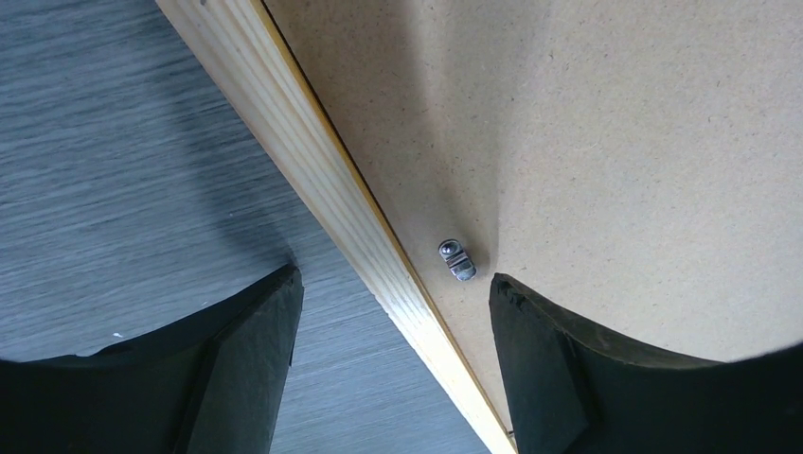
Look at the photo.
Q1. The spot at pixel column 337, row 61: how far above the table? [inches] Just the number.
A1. 0.0

